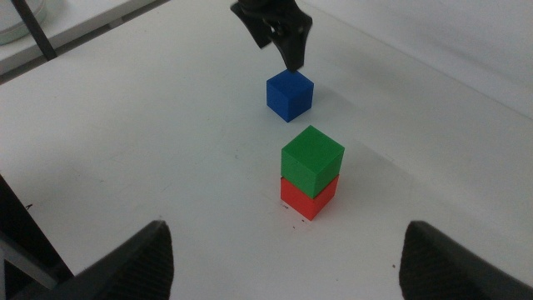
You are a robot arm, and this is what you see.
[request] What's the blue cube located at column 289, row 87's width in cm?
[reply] 7
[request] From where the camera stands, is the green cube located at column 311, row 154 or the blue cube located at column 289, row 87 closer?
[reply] green cube
